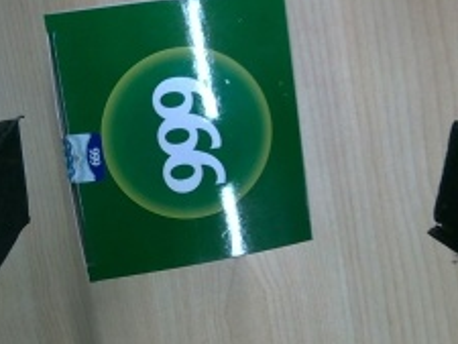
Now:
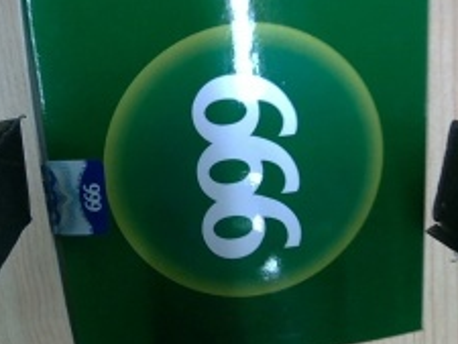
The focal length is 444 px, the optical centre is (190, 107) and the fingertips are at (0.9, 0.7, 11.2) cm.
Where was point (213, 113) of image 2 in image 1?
[165, 100]
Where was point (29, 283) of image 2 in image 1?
[40, 267]
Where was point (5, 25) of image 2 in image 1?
[20, 65]
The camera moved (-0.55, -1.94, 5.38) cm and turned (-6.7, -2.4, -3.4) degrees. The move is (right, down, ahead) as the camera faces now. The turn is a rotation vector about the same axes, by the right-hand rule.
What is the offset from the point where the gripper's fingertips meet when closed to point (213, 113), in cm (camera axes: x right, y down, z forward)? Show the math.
Match in image 1: (165, 100)
Lens distortion: small
Without the rotation = (165, 100) rotated by (6.7, 2.4, 3.4) degrees = (186, 47)
Shift in y = 47 - 113 = -66 px
Pixels from centre = 47 - 107 = -60 px
Depth = (focal length × move down - pixels from centre × move ahead) / shift = (444 × (-1.94) - (-60) × 5.38) / (-66) = (-861.36 - (-322.8)) / (-66) = -538.56 / (-66) = 8.2 cm
Right of the camera = (x - centre x) × depth / focal length = (213 - 190) × 8.2 / 444 = 0.4 cm
Down from the camera = (y - centre y) × depth / focal length = (113 - 107) × 8.2 / 444 = 0.1 cm
Offset = (right, down, depth) - fingertips = (0.4, 0.1, 8.2) - (0.9, 0.7, 11.2) = (-0.5, -0.6, -3.0) cm
If I closed now, would that point be between the fingertips? maybe
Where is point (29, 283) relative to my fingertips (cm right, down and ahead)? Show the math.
Match in image 1: (40, 267)
Lens distortion: small
Without the rotation = (40, 267) rotated by (6.7, 2.4, 3.4) degrees = (58, 201)
Shift in y = 201 - 283 = -82 px
Pixels from centre = 201 - 107 = 94 px
Depth = (focal length × move down - pixels from centre × move ahead) / shift = (444 × (-1.94) - 94 × 5.38) / (-82) = (-861.36 - 505.72) / (-82) = -1367.08 / (-82) = 16.7 cm
Right of the camera = (x - centre x) × depth / focal length = (29 - 190) × 16.7 / 444 = -6.1 cm
Down from the camera = (y - centre y) × depth / focal length = (283 - 107) × 16.7 / 444 = 6.6 cm
Offset = (right, down, depth) - fingertips = (-6.1, 6.6, 16.7) - (0.9, 0.7, 11.2) = (-7.0, 5.9, 5.5) cm
If I closed now, would that point be between the fingertips? no
